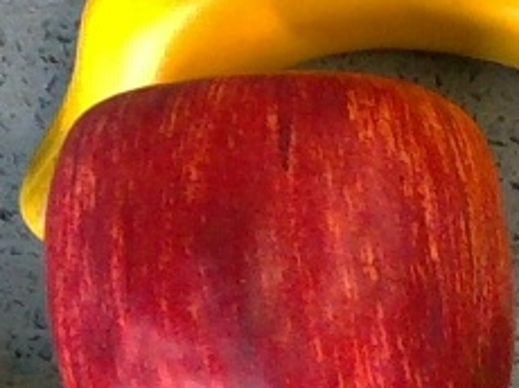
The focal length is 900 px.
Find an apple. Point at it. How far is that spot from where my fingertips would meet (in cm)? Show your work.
Where the fingertips would meet: at (287, 322), depth ≈ 10.2 cm
Apple: at (278, 249), depth ≈ 10.9 cm
Ahead = object depth - fingertip depth = 10.9 - 10.2 = 0.7 cm
Right of the fingertips ≈ 0.0 cm
Down from the fingertips ≈ -0.7 cm
Straight-line distance = √(ahead² + right² + down²) = √(0.7² + 0.0² + (-0.7)²) = 1.0 cm
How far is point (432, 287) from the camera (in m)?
0.112
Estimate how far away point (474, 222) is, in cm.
11.9
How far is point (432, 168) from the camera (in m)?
0.116
